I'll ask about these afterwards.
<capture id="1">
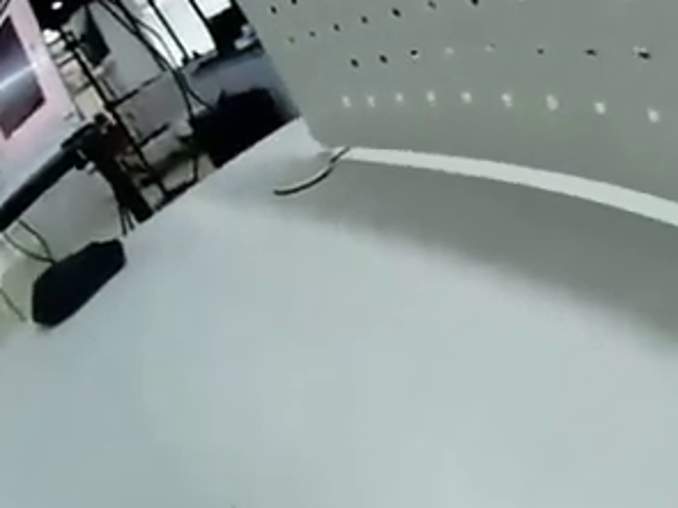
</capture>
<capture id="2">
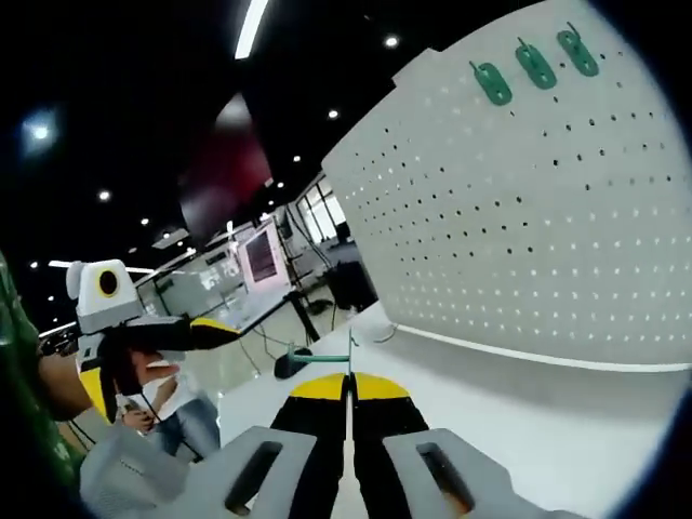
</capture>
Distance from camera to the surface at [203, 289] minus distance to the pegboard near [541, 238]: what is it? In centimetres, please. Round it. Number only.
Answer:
521
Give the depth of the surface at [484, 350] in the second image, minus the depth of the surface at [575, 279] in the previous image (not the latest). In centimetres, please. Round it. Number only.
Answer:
10
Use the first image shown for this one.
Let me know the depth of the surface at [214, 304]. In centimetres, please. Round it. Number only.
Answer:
27
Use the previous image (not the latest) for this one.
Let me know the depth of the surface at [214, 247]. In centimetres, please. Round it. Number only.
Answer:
33
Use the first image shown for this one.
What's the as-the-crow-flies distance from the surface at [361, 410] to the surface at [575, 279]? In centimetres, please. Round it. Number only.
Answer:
10
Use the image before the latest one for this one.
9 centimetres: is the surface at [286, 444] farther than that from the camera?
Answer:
yes
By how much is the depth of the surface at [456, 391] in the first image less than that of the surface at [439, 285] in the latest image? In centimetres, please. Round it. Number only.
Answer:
16
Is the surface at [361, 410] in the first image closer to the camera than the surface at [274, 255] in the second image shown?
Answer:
yes
